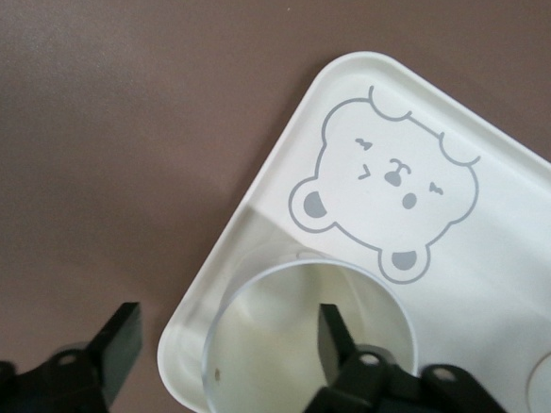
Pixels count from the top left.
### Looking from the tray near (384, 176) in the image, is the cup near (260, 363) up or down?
Down

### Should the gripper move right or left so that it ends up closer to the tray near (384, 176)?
Right

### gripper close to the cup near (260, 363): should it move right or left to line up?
Right

